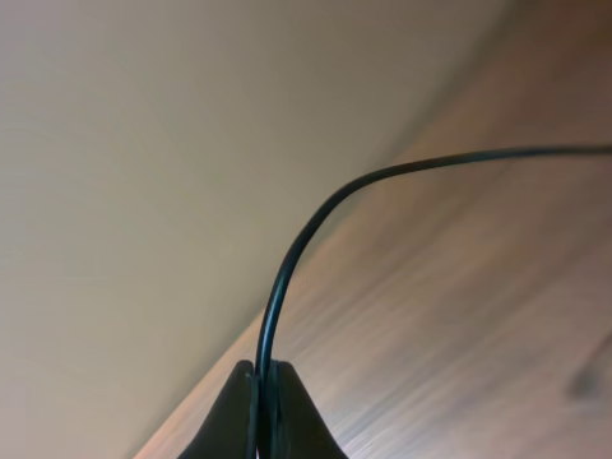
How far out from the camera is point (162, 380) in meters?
0.656

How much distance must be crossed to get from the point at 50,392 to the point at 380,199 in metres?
0.541

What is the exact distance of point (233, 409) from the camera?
67 mm

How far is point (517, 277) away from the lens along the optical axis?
430 mm

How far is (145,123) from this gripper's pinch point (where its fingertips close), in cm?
38.0

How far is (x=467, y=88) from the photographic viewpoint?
538mm

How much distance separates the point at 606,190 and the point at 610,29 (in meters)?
0.179

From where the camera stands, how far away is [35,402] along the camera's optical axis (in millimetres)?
555

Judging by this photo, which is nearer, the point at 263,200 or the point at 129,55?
the point at 129,55

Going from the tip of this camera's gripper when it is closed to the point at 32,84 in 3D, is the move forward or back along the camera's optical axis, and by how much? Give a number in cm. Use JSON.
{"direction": "forward", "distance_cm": 25.0}

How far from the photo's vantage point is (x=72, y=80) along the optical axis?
35.7 centimetres

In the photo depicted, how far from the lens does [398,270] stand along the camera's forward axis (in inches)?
20.31

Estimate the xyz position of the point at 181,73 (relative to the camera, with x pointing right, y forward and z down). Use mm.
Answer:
(-123, 398, -155)

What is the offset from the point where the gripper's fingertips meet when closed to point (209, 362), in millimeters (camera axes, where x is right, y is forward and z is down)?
(-152, 586, 189)

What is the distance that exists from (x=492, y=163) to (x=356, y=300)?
8.90 inches

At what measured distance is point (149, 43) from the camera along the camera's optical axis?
0.370 meters

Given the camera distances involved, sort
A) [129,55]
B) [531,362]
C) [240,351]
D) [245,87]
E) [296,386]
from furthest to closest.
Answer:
[240,351], [245,87], [531,362], [129,55], [296,386]

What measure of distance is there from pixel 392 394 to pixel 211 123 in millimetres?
361

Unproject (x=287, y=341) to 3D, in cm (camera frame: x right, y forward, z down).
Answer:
(-2.8, 59.0, 15.9)

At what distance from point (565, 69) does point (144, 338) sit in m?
0.621

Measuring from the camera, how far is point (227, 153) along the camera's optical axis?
47.5 centimetres

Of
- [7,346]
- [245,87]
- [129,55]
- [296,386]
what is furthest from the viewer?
[7,346]

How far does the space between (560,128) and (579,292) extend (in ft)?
0.566

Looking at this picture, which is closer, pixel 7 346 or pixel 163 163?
pixel 163 163

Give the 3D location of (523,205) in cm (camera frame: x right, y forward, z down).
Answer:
(22.3, 44.9, -2.4)

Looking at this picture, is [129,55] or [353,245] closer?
[129,55]

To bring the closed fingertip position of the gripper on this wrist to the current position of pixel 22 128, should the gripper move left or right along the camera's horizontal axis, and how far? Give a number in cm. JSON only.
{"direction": "left", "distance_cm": 25.5}
